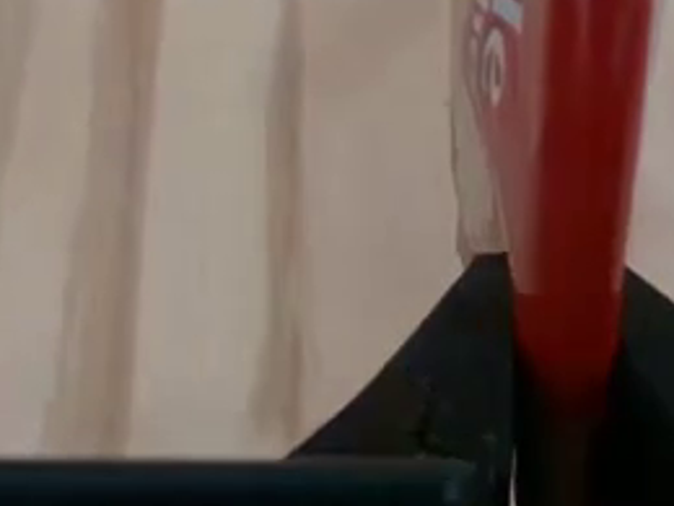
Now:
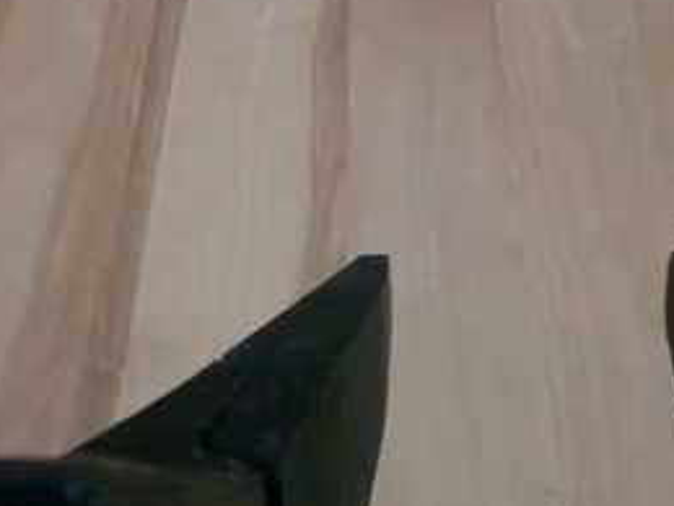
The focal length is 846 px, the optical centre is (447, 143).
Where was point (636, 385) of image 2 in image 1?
hidden
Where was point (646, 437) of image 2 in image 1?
hidden
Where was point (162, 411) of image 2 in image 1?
on the gripper
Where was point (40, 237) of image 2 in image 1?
[58, 338]
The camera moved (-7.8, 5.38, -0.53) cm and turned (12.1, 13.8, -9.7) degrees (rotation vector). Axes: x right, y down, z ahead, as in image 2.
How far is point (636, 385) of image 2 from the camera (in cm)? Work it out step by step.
Match in image 1: hidden, so can't triangulate
Depth by eye ≈ 19.4 cm
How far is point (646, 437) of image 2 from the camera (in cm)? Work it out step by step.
Match in image 1: hidden, so can't triangulate
Depth by eye ≈ 18.7 cm
